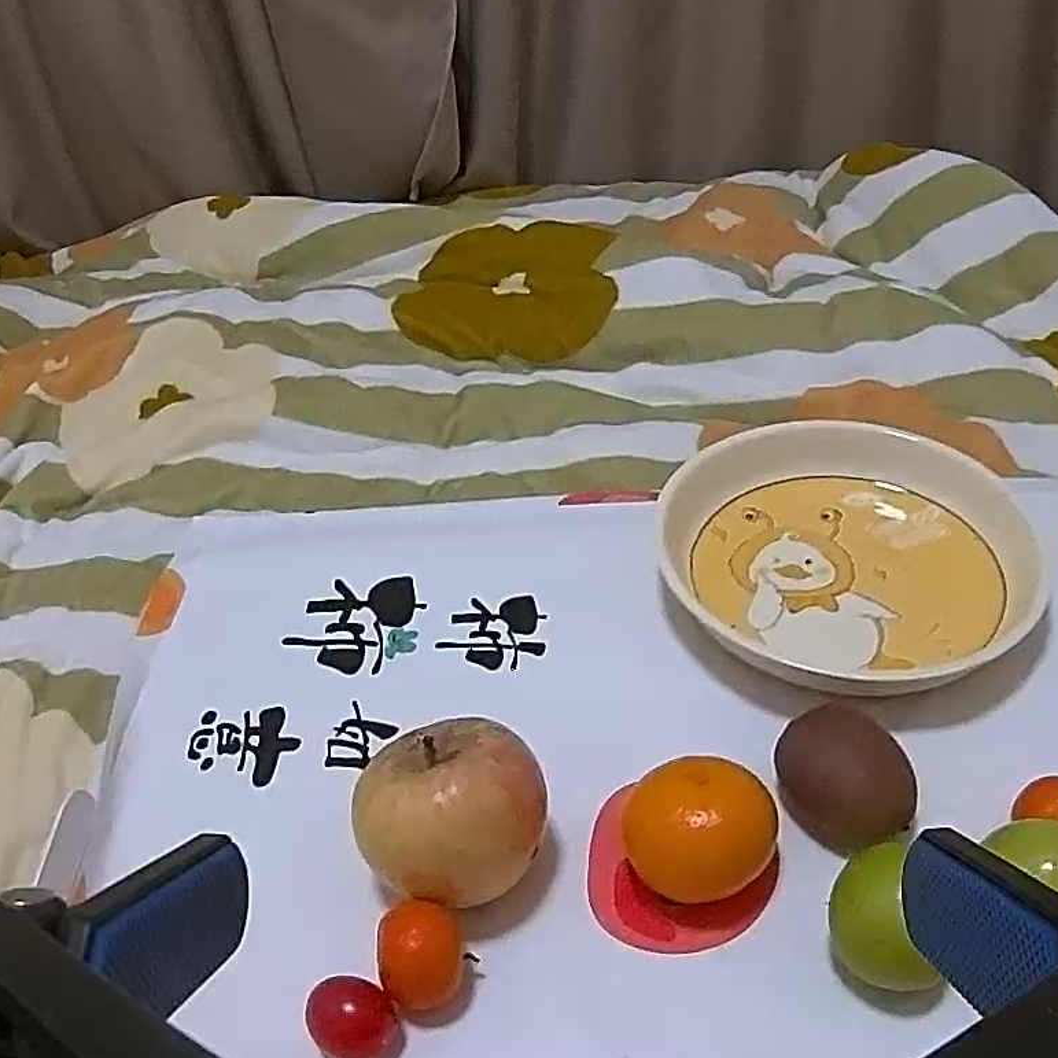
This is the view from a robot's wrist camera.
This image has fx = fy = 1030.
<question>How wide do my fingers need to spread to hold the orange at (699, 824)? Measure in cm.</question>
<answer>5.7 centimeters</answer>
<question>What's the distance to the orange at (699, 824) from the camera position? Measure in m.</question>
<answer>0.362 meters</answer>
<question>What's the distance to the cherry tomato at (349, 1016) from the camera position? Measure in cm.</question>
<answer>32.6 centimeters</answer>
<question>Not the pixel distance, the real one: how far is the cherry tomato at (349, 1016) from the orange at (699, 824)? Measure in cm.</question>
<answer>14.2 centimeters</answer>
